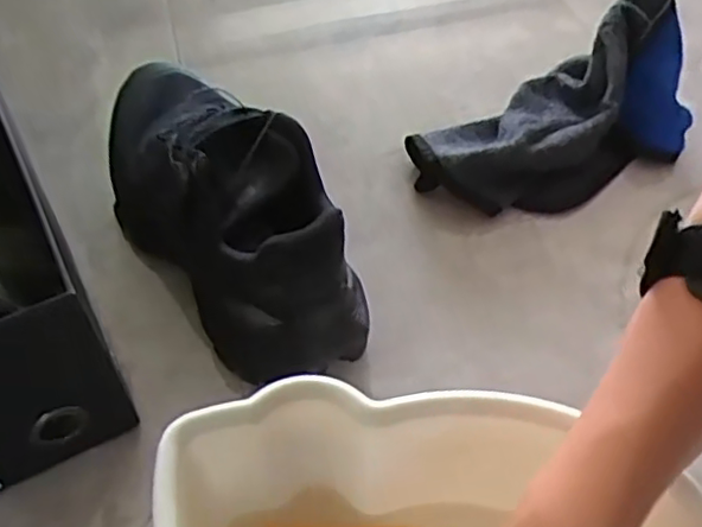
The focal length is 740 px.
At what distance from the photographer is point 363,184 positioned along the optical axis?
533mm

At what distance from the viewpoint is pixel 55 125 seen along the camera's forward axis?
56.6 centimetres

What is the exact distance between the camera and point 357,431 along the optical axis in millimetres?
313

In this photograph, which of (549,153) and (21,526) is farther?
(549,153)

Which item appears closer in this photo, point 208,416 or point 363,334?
point 208,416

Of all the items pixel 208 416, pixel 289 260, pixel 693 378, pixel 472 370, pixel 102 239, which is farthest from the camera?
pixel 102 239

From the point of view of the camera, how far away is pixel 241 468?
0.33 meters

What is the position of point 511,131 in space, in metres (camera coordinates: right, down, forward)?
(0.114, -0.094, 0.529)

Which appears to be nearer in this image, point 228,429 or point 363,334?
point 228,429

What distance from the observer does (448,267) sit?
49.5 cm

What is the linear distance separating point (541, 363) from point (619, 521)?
213mm

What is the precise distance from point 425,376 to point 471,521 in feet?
0.33

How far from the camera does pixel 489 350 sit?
0.46 meters

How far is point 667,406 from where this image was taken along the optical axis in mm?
244

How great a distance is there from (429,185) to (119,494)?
0.960ft

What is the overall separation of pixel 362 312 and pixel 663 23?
33.3 centimetres

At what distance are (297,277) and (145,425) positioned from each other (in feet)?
0.43

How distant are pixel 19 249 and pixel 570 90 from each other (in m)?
0.40

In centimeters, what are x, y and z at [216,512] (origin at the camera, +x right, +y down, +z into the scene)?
(-6.2, 11.4, 34.1)

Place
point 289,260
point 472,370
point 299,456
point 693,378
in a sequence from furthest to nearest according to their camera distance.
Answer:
point 472,370 > point 289,260 > point 299,456 > point 693,378

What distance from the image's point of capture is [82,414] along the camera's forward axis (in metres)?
0.39

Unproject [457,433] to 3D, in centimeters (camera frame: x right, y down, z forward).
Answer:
(4.5, 7.2, 31.4)

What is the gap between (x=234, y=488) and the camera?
339mm
